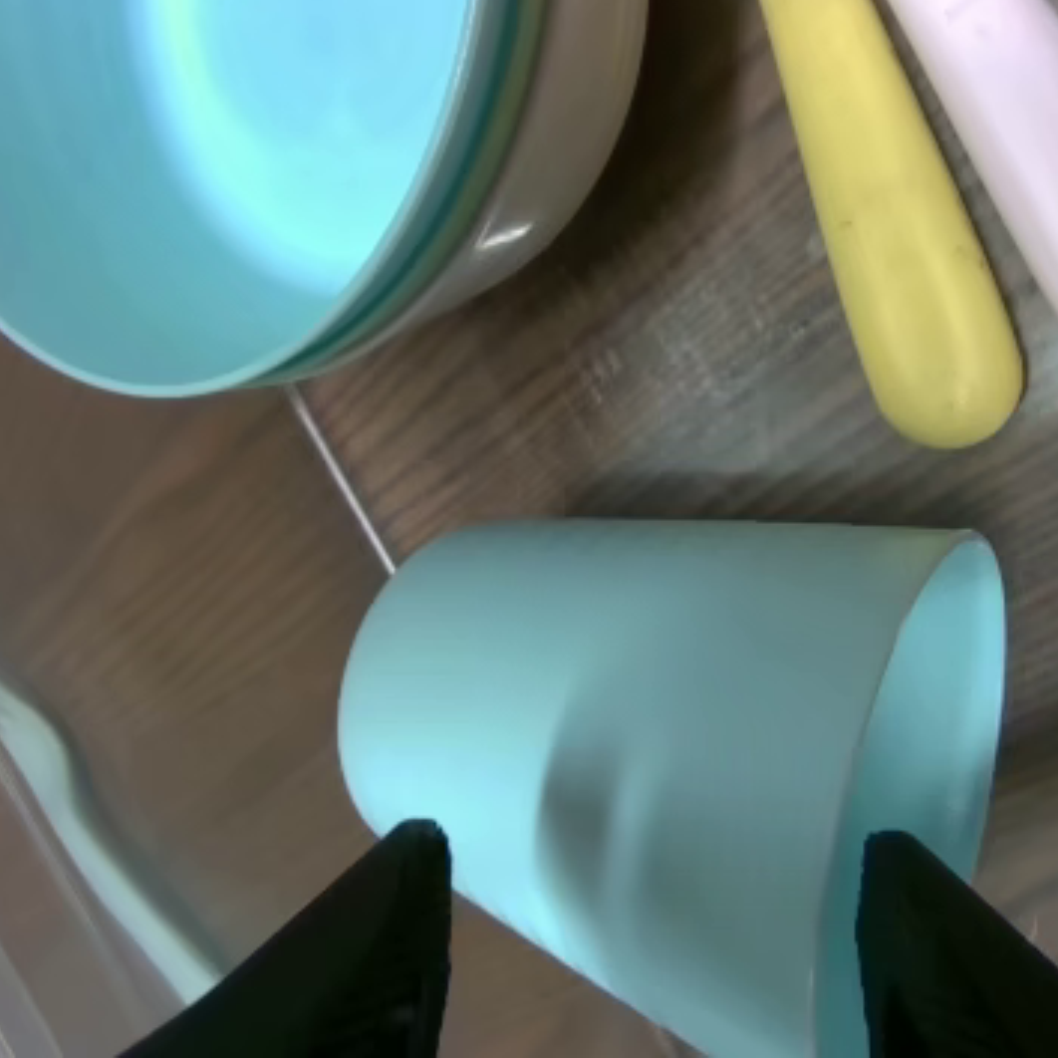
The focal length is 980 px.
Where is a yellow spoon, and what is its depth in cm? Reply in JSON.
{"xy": [922, 306], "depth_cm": 14.1}
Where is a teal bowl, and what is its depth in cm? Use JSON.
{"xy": [177, 150], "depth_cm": 18.0}
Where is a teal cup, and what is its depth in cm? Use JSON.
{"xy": [664, 700], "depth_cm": 11.7}
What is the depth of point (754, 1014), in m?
0.104
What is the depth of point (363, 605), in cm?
21.8
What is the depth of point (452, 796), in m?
0.133
